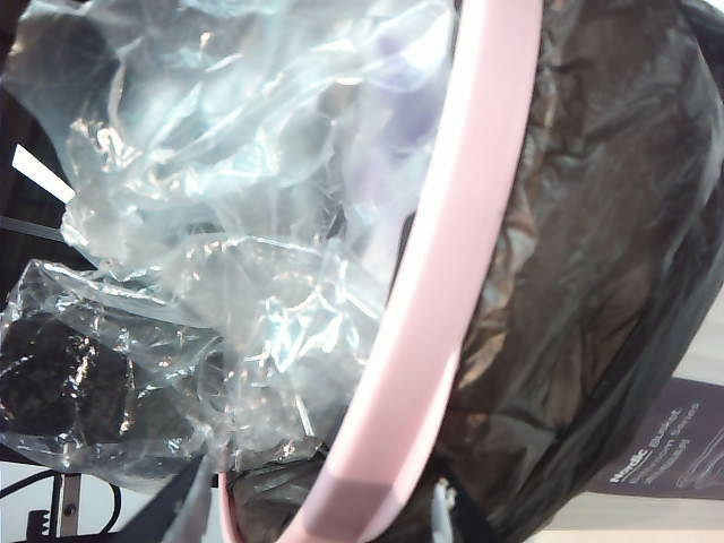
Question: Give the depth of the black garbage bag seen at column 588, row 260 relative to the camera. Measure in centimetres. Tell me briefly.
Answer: 9.8 cm, roughly.

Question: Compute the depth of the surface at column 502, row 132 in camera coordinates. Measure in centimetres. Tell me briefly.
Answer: It's about 8.9 cm away.

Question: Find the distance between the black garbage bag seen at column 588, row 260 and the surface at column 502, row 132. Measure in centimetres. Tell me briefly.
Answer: 3.0 cm

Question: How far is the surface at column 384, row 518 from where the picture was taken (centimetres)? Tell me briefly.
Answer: The camera is 9.9 cm from the surface at column 384, row 518.

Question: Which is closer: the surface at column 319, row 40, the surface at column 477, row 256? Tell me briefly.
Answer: It's the surface at column 477, row 256.

